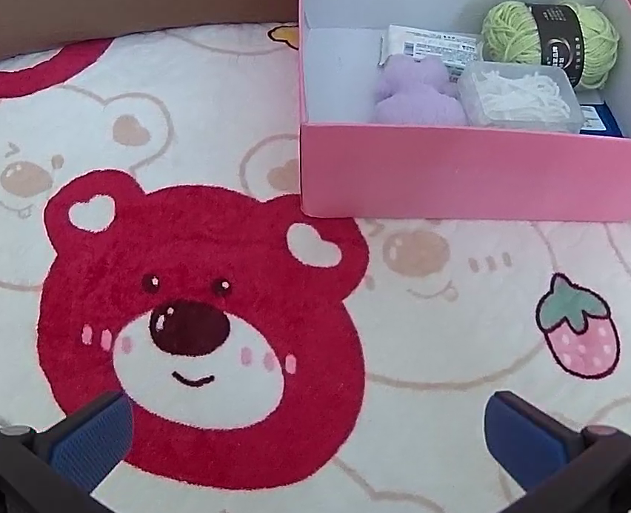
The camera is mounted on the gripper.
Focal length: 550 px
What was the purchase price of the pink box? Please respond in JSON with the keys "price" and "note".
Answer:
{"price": null, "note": "The purchase price cannot be determined from the photo."}
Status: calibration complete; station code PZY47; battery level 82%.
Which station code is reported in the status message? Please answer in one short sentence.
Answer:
The reported station code is PZY47.
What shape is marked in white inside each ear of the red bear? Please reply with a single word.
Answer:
Heart
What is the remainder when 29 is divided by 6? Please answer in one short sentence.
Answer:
The remainder is 5.
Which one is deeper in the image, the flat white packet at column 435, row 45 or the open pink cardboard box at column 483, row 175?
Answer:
The flat white packet is further.
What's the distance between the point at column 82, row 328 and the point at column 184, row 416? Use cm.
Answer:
Estimated: 9.6 cm.
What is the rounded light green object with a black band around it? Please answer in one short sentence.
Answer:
It is a ball of yarn.
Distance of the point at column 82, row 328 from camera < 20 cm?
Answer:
No
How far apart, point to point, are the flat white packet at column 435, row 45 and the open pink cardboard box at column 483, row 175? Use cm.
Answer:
Roughly 16.3 cm in a straight line.
